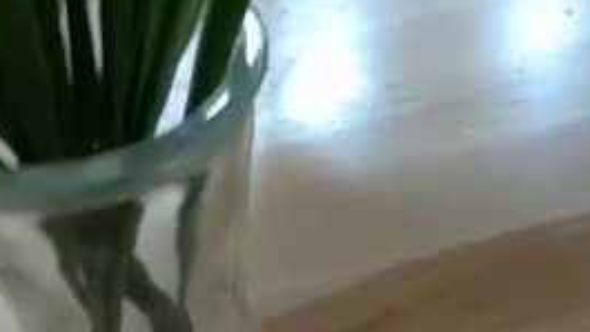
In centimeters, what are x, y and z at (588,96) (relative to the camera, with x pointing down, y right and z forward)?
(-2.6, 11.4, 31.6)

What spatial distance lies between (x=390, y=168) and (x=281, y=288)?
2.80 inches

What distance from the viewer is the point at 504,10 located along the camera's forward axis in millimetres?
367

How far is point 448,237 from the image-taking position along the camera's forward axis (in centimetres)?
25.8

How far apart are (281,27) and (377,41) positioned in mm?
46

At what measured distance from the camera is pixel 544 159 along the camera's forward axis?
28.8cm

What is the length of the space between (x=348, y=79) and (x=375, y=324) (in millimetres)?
131

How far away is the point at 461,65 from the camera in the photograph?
1.094 ft

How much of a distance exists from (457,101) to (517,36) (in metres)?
0.056

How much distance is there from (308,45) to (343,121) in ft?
0.188

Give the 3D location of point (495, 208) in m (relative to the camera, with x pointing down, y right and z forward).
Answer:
(0.016, 0.068, 0.269)

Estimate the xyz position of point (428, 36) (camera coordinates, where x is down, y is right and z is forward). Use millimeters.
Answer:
(-57, 58, 351)

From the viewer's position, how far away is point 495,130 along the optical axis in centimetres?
30.1

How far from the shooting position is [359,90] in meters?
0.321

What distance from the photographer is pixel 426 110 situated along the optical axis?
0.311 m

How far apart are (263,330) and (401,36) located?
17.6 cm

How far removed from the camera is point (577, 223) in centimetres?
26.3

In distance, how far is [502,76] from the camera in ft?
1.074
